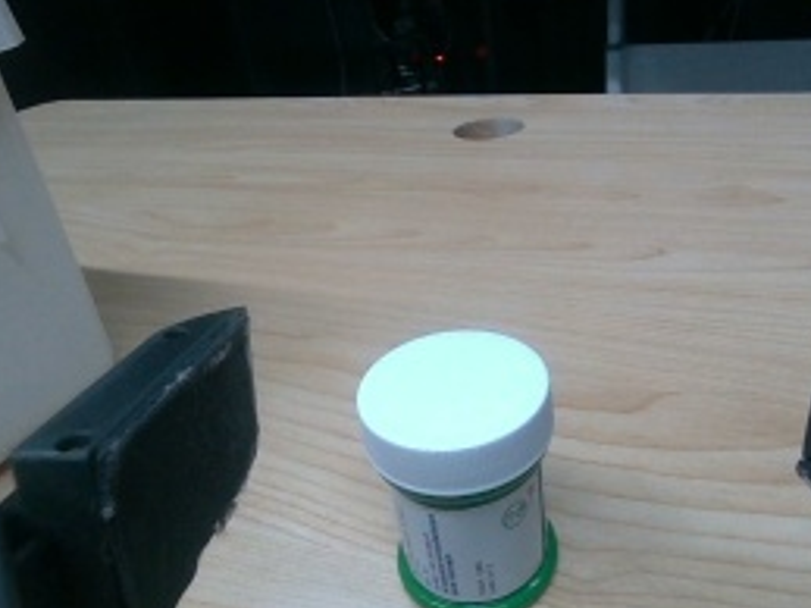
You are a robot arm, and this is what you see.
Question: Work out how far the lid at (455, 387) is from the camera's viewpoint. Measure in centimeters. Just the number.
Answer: 14.0

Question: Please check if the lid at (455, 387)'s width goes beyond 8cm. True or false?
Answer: false

